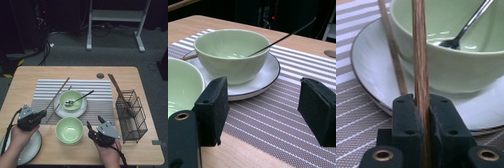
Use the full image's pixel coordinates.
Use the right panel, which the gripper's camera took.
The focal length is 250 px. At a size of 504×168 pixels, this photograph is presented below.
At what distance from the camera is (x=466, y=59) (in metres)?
0.179

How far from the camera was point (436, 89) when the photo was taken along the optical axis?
0.225 m

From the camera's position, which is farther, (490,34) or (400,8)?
(490,34)

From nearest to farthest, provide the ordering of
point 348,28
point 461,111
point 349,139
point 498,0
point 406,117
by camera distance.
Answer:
point 406,117
point 349,139
point 461,111
point 498,0
point 348,28

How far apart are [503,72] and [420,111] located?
13.9cm

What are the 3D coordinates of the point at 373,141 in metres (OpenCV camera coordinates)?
(-0.037, 0.046, 0.197)

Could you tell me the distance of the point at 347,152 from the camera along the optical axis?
187 mm

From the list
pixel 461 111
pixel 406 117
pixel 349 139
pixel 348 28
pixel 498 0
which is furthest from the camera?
pixel 348 28

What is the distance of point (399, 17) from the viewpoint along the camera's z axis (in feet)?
0.754

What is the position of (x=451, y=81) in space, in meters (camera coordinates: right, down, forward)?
(0.024, -0.001, 0.204)

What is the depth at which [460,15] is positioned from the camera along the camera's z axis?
0.270 meters

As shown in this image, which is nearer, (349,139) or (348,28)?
(349,139)

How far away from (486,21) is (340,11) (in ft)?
0.642

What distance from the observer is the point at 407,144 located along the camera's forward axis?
0.066 metres

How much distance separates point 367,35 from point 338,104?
0.081 metres

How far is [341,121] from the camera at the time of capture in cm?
20.9

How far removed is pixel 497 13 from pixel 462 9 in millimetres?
34

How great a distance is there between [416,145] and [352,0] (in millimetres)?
348

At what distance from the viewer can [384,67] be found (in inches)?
9.94

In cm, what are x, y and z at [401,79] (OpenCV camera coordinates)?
(-1.5, -0.3, 20.3)

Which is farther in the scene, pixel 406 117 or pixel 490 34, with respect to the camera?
pixel 490 34

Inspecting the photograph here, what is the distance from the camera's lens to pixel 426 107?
0.085 metres

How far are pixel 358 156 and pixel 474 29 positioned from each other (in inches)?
6.83
